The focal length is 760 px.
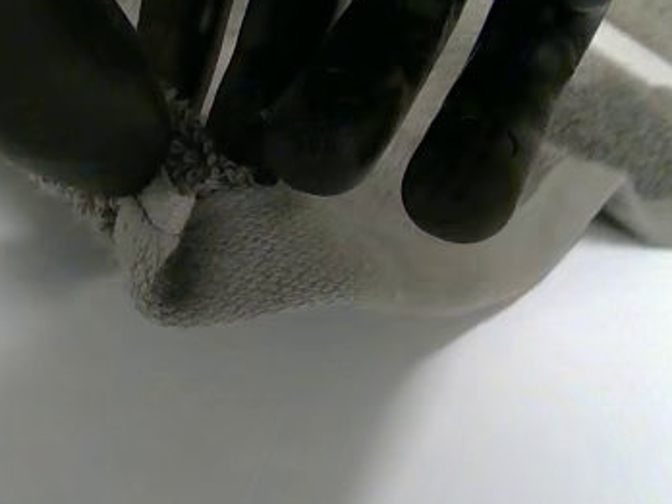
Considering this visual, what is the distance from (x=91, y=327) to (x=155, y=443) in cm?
2.4

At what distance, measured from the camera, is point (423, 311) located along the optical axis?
17.7cm

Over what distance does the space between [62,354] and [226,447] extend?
0.105 ft

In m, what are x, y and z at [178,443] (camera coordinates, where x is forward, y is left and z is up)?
(0.124, 0.026, -0.032)

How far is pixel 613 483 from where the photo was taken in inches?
6.61

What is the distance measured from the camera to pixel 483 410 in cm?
16.5

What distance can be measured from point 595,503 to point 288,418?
67 mm

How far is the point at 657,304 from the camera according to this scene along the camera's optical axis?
0.768ft

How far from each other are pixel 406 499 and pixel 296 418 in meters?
0.02

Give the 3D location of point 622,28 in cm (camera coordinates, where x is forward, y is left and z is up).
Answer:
(58.3, -20.5, 16.3)

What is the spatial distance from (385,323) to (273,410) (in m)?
0.04

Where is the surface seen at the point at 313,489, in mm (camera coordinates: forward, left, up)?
(131, 4, -40)

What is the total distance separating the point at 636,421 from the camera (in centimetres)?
18.7

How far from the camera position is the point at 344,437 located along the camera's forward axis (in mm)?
142

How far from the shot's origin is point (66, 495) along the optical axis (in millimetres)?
109

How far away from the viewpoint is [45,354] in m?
0.12

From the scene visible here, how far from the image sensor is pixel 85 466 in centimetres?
11.3
